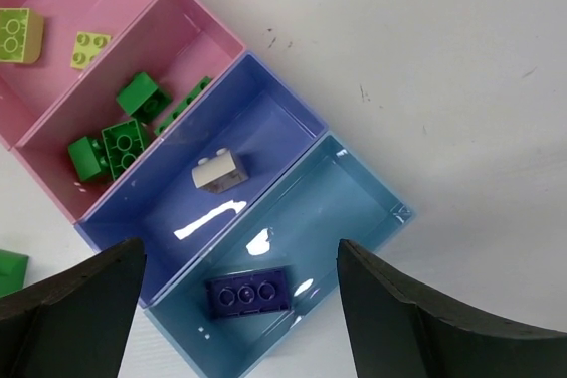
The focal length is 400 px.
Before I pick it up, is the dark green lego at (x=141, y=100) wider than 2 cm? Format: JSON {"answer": true}
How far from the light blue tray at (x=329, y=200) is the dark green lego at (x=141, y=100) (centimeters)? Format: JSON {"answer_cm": 16.5}
